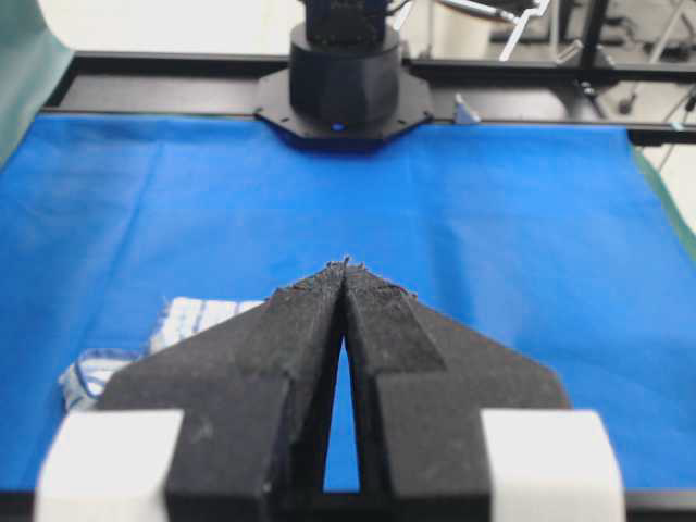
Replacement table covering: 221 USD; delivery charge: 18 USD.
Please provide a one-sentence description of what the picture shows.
A dark two-fingered gripper extends over a table covered in blue material, with a pair of whitish items lying to the left and a black cylindrical base standing at the far edge.
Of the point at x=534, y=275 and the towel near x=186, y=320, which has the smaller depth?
The towel near x=186, y=320 is nearer the lens.
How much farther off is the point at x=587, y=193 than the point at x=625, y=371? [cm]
Roughly 59.1cm farther from the camera.
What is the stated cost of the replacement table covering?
221 USD
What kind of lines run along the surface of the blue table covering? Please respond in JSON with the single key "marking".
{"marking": "fold creases"}
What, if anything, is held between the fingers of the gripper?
Nothing
